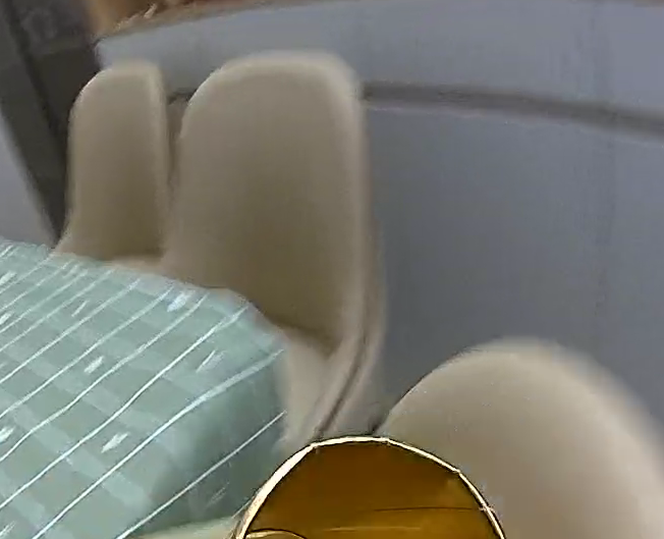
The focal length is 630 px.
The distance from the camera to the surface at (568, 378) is 9.3 in.
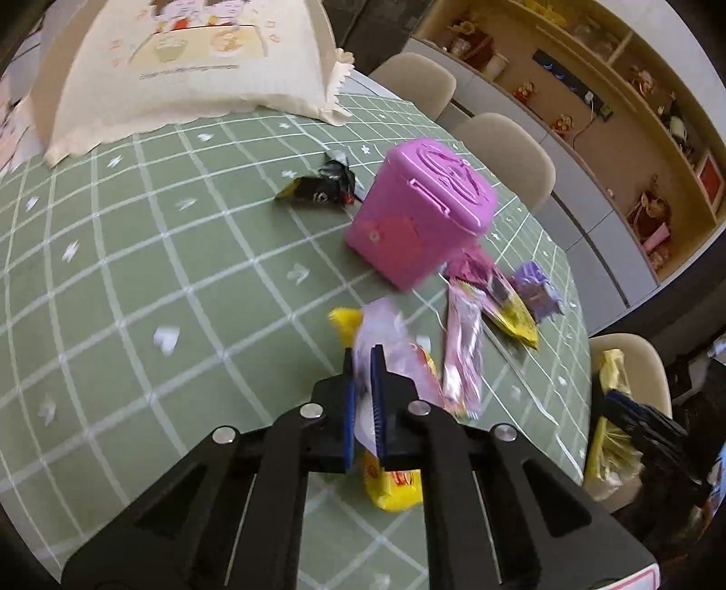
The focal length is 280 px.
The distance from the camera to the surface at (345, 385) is 3.7 in.
